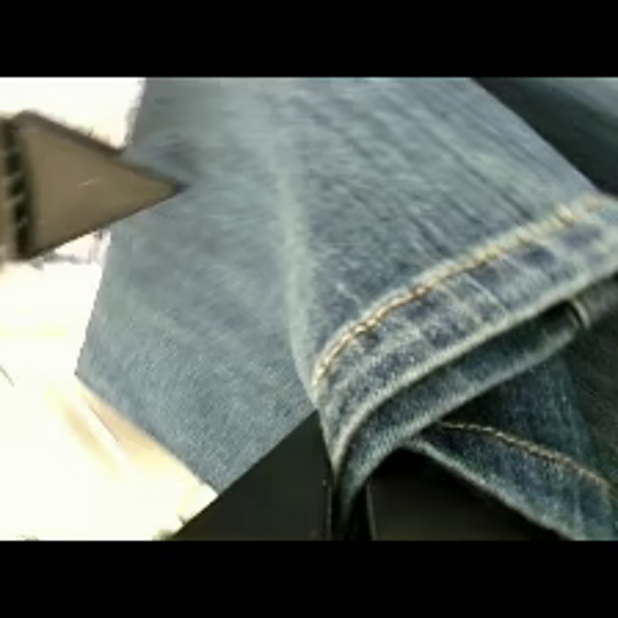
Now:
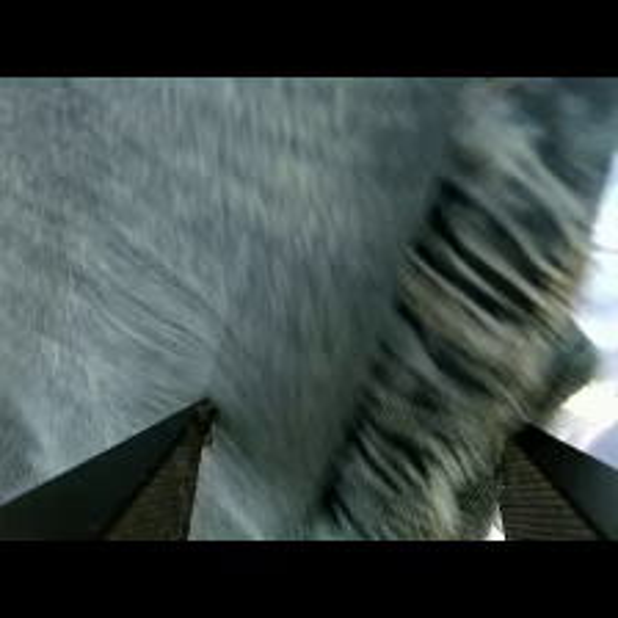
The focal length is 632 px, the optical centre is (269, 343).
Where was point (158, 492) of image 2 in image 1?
on the gripper
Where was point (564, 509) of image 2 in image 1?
on the gripper
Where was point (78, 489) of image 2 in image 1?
on the gripper
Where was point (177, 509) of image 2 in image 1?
on the gripper
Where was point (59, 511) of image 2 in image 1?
on the gripper
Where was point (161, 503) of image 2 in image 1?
on the gripper
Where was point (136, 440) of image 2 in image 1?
on the gripper
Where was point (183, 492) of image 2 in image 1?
on the gripper
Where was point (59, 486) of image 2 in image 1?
on the gripper
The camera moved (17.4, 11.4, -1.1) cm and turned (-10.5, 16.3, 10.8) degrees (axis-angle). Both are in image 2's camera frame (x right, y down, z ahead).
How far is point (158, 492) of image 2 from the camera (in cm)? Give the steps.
Same point in image 1: it moves with the camera, so can't triangulate
Depth ≈ 13.1 cm
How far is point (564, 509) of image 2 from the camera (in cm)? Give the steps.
Same point in image 1: it moves with the camera, so can't triangulate
Depth ≈ 11.9 cm
